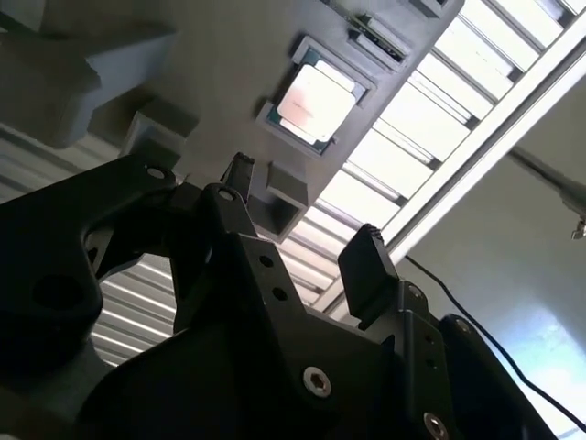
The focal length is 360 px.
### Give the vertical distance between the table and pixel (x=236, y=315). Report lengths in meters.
0.204 metres

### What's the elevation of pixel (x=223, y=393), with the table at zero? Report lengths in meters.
0.222 metres

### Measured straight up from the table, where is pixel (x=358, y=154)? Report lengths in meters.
0.000 metres

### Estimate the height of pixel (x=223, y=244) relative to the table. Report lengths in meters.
0.186 metres

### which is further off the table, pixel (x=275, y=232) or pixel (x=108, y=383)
pixel (x=108, y=383)

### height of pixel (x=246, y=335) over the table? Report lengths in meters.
0.210 metres

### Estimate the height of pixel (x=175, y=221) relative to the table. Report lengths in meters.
0.177 metres

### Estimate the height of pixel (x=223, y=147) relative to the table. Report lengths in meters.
0.000 metres

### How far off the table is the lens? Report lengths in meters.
0.258 metres

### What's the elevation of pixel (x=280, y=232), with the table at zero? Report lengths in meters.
0.041 metres

